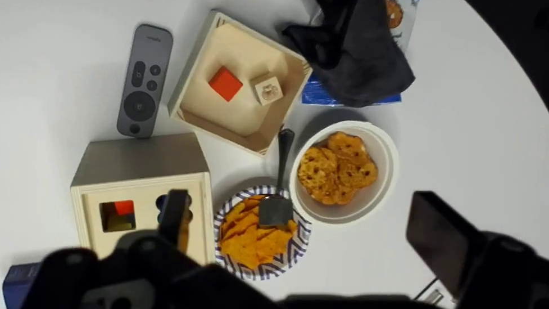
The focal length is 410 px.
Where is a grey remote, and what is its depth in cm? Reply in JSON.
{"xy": [144, 80], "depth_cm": 51.6}
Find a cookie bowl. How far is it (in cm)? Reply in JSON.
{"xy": [388, 178], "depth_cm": 56.7}
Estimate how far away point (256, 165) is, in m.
0.580
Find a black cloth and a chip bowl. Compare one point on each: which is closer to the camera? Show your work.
Black cloth: at (362, 61), depth ≈ 50.4 cm
Chip bowl: at (300, 242), depth ≈ 60.3 cm
Compare the depths: 50.4 < 60.3
Closer: black cloth
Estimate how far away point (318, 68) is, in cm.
47.8
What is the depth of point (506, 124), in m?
0.628
